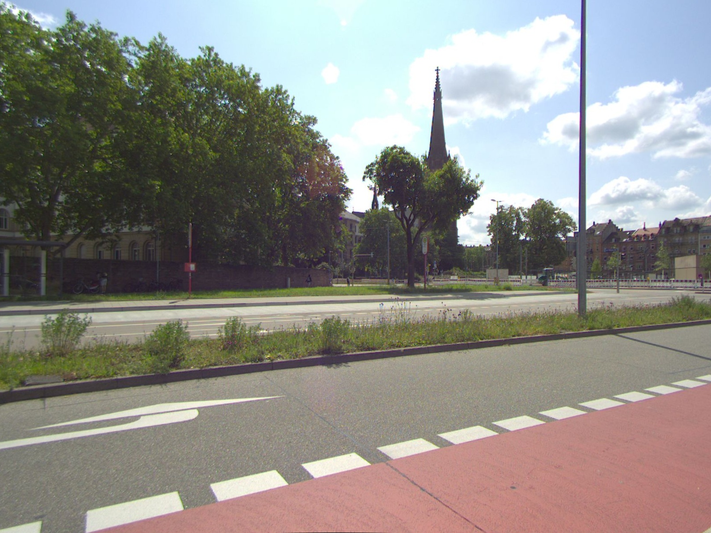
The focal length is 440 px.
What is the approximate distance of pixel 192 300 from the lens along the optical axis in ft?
62.1

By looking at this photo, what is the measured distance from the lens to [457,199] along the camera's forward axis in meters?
33.4

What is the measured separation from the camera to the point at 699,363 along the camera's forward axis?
732 cm

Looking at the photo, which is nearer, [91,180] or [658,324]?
[658,324]

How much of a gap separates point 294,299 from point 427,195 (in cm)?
1517

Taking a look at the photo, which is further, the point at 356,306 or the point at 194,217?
the point at 194,217

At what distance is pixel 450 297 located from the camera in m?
24.7

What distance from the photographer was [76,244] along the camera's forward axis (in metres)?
52.9

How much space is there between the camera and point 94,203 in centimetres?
3033

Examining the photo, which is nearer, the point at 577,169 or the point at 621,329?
the point at 621,329

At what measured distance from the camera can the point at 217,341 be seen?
7.20 meters

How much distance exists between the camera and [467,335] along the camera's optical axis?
8720 millimetres

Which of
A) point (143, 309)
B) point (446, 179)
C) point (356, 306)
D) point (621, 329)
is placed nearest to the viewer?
point (621, 329)

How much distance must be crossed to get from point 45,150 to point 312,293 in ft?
50.8

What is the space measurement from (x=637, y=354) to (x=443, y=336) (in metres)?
3.33

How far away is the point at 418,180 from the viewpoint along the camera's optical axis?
3453 cm

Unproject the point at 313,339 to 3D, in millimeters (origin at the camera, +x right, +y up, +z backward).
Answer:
(-736, -1198, -7443)

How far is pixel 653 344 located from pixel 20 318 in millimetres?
17518

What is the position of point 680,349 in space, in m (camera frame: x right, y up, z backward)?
(6.09, -1.50, -8.46)

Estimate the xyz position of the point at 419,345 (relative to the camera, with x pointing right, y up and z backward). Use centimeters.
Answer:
(113, -135, -782)

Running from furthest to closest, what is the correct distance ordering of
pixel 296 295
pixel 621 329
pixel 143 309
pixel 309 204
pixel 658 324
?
pixel 309 204
pixel 296 295
pixel 143 309
pixel 658 324
pixel 621 329

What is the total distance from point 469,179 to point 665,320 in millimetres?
22865

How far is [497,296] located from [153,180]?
2132 cm
